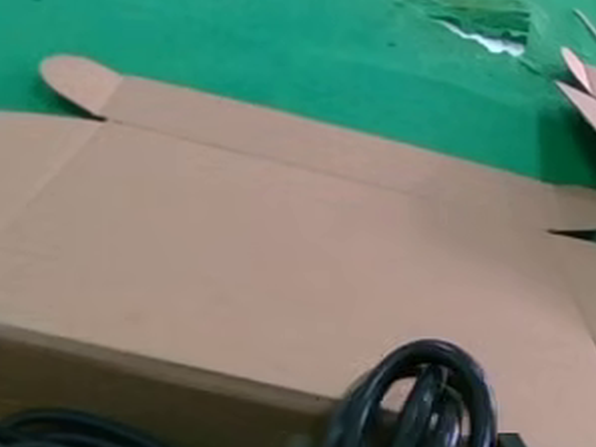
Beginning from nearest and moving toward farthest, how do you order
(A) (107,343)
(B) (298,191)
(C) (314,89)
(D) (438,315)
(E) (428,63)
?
(A) (107,343) → (D) (438,315) → (B) (298,191) → (C) (314,89) → (E) (428,63)

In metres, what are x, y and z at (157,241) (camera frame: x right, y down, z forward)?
(-0.051, 0.006, 0.300)

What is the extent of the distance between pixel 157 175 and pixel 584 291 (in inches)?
7.62

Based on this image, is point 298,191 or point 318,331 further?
point 298,191

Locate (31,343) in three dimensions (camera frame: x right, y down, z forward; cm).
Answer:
(-7.5, 3.4, 23.5)

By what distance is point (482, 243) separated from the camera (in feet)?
1.191

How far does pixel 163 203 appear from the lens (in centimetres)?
32.8

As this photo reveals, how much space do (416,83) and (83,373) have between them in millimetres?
321

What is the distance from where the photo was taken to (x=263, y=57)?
1.577ft

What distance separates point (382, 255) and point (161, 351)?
0.393ft

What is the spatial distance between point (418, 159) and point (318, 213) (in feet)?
0.317

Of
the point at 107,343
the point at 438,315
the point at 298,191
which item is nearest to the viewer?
the point at 107,343

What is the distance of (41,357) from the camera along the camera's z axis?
0.778 feet

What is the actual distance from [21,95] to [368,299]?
21.8cm

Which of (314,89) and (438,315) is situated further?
(314,89)

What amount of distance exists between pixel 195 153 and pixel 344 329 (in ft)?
0.461

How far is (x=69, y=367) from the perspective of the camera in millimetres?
238

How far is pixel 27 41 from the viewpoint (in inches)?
17.32

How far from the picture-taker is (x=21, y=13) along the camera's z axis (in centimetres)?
45.8

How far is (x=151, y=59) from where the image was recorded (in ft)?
1.486

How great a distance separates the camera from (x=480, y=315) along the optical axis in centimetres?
30.5

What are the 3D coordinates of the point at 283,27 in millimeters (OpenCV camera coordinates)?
(-9, -129, 512)

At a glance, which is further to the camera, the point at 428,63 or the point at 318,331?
the point at 428,63
